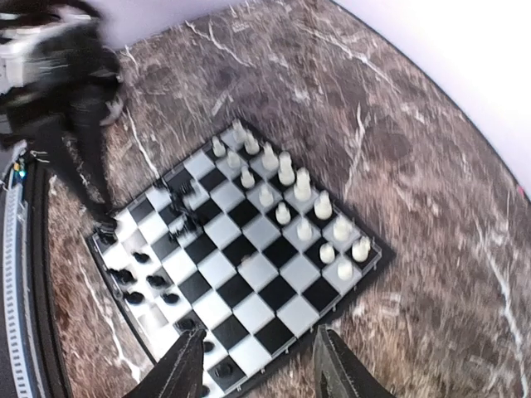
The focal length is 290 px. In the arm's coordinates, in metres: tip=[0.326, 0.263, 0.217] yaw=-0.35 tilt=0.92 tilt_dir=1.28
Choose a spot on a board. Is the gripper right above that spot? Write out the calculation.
Board: pixel (241, 278)
Going straight down, the gripper lands at: (276, 338)
Error right in the image ~ -0.038 m
Error up in the image ~ 0.065 m
Image right, in the arm's axes = (cos(yaw), sin(yaw)) = (cos(-0.35), sin(-0.35)) = (0.939, -0.343)
Image up, in the arm's axes = (-sin(yaw), cos(yaw)) = (0.343, 0.939)
Move = error right * image right + error up * image up = -0.038 * (0.939, -0.343) + 0.065 * (0.343, 0.939) = (-0.013, 0.074) m
Target = tip + move = (0.326, 0.263) + (-0.013, 0.074) = (0.313, 0.337) m
Length of the move = sqrt((-0.013)**2 + 0.074**2) = 0.075 m
Lined up (within 0.02 m)? 0.075 >= 0.02, so no
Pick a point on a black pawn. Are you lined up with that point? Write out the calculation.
Black pawn: pixel (135, 298)
Going straight down, the gripper lands at: (276, 338)
Error right in the image ~ -0.156 m
Error up in the image ~ 0.038 m
Image right, in the arm's axes = (cos(yaw), sin(yaw)) = (cos(-0.35), sin(-0.35)) = (0.939, -0.343)
Image up, in the arm's axes = (-sin(yaw), cos(yaw)) = (0.343, 0.939)
Move = error right * image right + error up * image up = -0.156 * (0.939, -0.343) + 0.038 * (0.343, 0.939) = (-0.133, 0.089) m
Target = tip + move = (0.326, 0.263) + (-0.133, 0.089) = (0.193, 0.352) m
Length of the move = sqrt((-0.133)**2 + 0.089**2) = 0.160 m
Lined up (within 0.02 m)? 0.160 >= 0.02, so no
